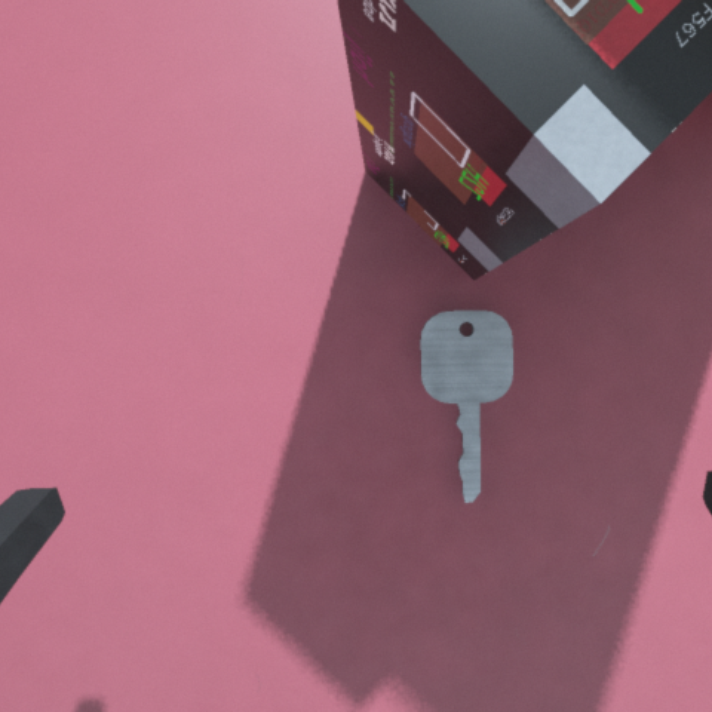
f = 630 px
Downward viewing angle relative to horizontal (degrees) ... 86
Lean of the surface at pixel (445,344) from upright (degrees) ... 90
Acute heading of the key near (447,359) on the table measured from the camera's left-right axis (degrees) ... 89
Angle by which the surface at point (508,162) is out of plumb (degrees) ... 0
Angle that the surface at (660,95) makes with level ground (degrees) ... 0
